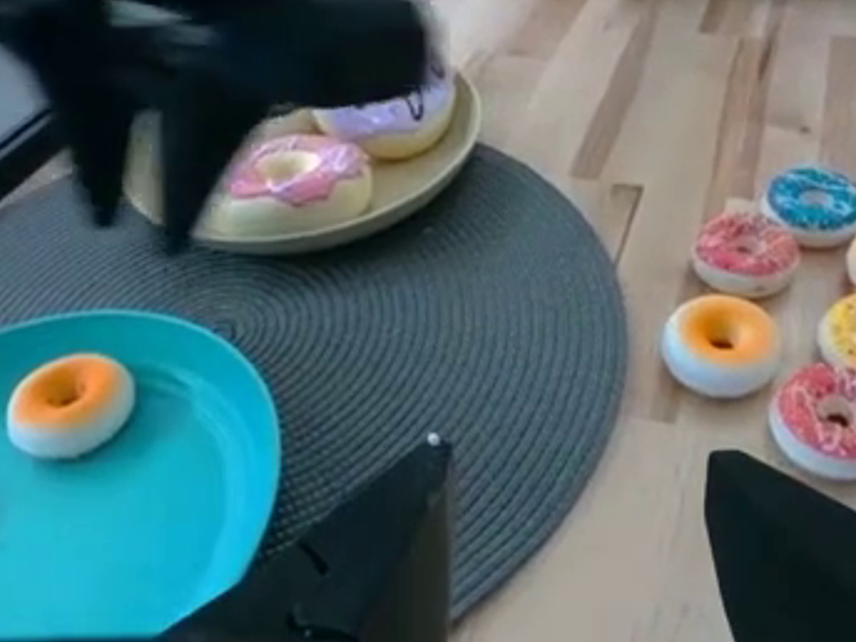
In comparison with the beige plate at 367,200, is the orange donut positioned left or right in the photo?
left
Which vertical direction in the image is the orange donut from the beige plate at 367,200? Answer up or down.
down
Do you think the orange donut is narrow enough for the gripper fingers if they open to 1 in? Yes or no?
no
